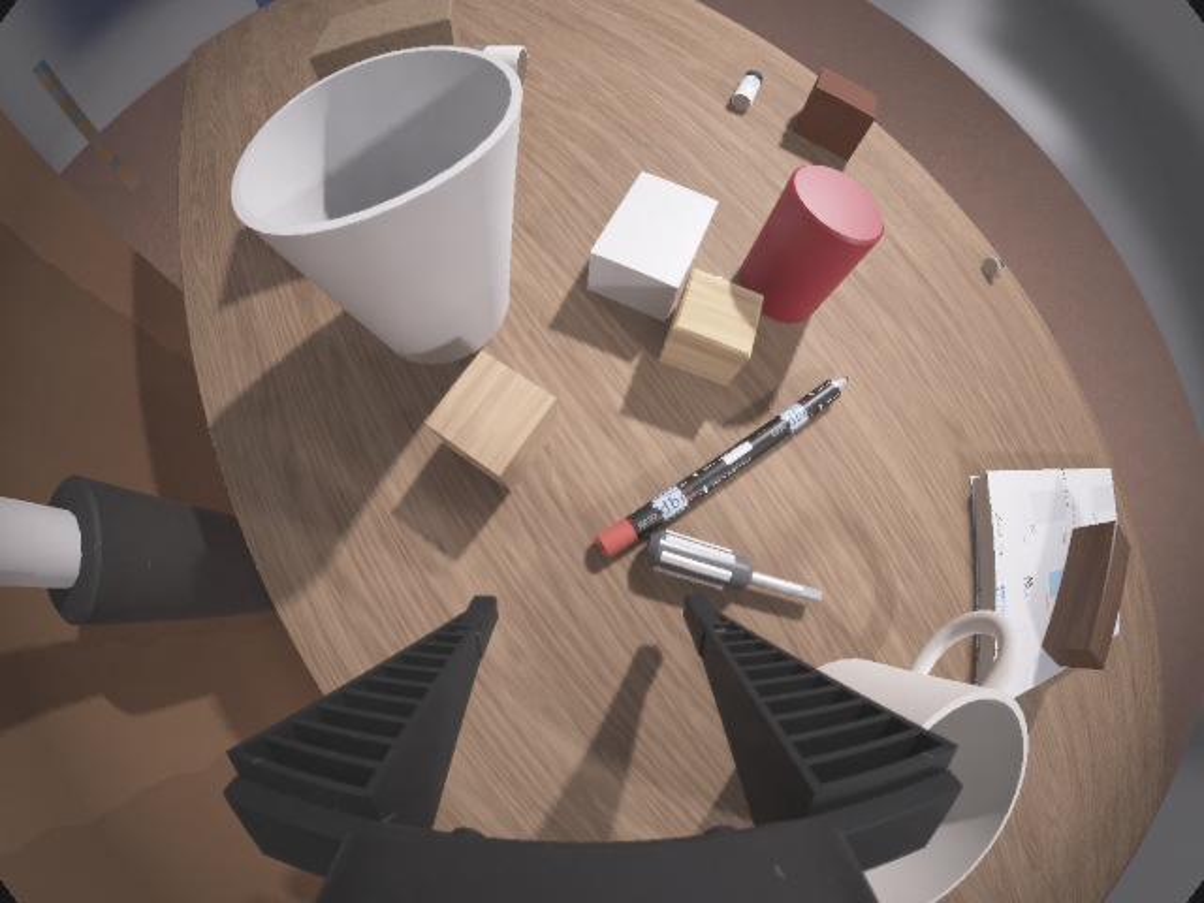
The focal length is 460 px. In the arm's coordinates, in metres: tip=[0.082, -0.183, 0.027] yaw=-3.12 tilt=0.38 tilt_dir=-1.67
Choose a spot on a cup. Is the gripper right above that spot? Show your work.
Cup: pixel (375, 155)
Going straight down, the gripper lands at: (588, 603)
Gap right in the image ≈ -0.088 m
Gap up in the image ≈ 0.162 m
Image right, in the arm's axes = (cos(yaw), sin(yaw)) = (cos(-3.12), sin(-3.12)) = (-1.000, -0.022)
Image up, in the arm's axes = (-sin(yaw), cos(yaw)) = (0.022, -1.000)
Move = gap right · image right + gap up · image up = -0.088 · (-1.000, -0.022) + 0.162 · (0.022, -1.000) = (0.092, -0.160) m
New position = tip + move = (0.082, -0.183) + (0.092, -0.160) = (0.174, -0.343) m
Distance to move = √(0.092² + (-0.160)²) = 0.185 m
Lined up (within 0.02 m)? 0.185 ≥ 0.02, so no
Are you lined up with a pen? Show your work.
Pen: pixel (717, 469)
Going straight down, the gripper lands at: (588, 603)
Gap right in the image ≈ 0.050 m
Gap up in the image ≈ 0.052 m
Image right, in the arm's axes = (cos(yaw), sin(yaw)) = (cos(-3.12), sin(-3.12)) = (-1.000, -0.022)
Image up, in the arm's axes = (-sin(yaw), cos(yaw)) = (0.022, -1.000)
Move = gap right · image right + gap up · image up = 0.050 · (-1.000, -0.022) + 0.052 · (0.022, -1.000) = (-0.049, -0.053) m
New position = tip + move = (0.082, -0.183) + (-0.049, -0.053) = (0.033, -0.236) m
Distance to move = √((-0.049)² + (-0.053)²) = 0.072 m
Lined up (within 0.02 m)? 0.072 ≥ 0.02, so no
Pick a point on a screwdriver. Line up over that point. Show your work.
Screwdriver: pixel (713, 567)
Going straight down, the gripper lands at: (588, 603)
Gap right in the image ≈ 0.045 m
Gap up in the image ≈ 0.013 m
Image right, in the arm's axes = (cos(yaw), sin(yaw)) = (cos(-3.12), sin(-3.12)) = (-1.000, -0.022)
Image up, in the arm's axes = (-sin(yaw), cos(yaw)) = (0.022, -1.000)
Move = gap right · image right + gap up · image up = 0.045 · (-1.000, -0.022) + 0.013 · (0.022, -1.000) = (-0.045, -0.014) m
New position = tip + move = (0.082, -0.183) + (-0.045, -0.014) = (0.037, -0.197) m
Distance to move = √((-0.045)² + (-0.014)²) = 0.047 m
Lined up before moving (within 0.02 m)? 0.047 ≥ 0.02, so no
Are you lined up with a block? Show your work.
Block: pixel (495, 420)
Going straight down, the gripper lands at: (588, 603)
Gap right in the image ≈ -0.034 m
Gap up in the image ≈ 0.063 m
Image right, in the arm's axes = (cos(yaw), sin(yaw)) = (cos(-3.12), sin(-3.12)) = (-1.000, -0.022)
Image up, in the arm's axes = (-sin(yaw), cos(yaw)) = (0.022, -1.000)
Move = gap right · image right + gap up · image up = -0.034 · (-1.000, -0.022) + 0.063 · (0.022, -1.000) = (0.035, -0.062) m
New position = tip + move = (0.082, -0.183) + (0.035, -0.062) = (0.117, -0.245) m
Distance to move = √(0.035² + (-0.062)²) = 0.071 m
Lined up (within 0.02 m)? 0.071 ≥ 0.02, so no
